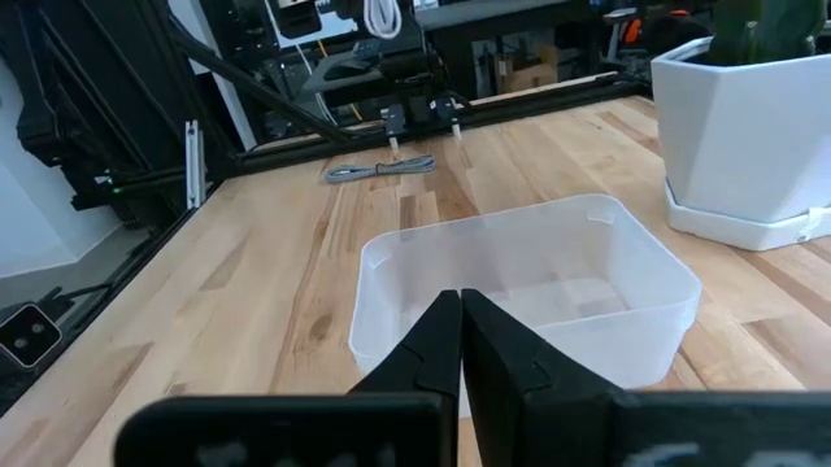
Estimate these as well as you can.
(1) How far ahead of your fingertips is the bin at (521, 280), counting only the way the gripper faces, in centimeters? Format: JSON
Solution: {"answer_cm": 22.2}
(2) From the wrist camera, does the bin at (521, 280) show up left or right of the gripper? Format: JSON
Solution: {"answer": "right"}
